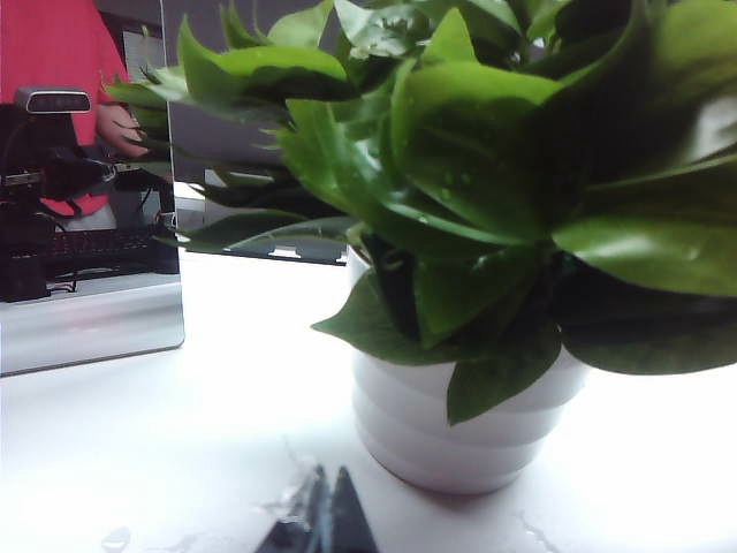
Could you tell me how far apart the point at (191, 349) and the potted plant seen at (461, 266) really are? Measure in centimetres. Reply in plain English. That's roughly 28.4 centimetres.
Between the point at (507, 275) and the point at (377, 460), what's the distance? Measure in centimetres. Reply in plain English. approx 19.1 centimetres
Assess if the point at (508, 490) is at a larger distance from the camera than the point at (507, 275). Yes.
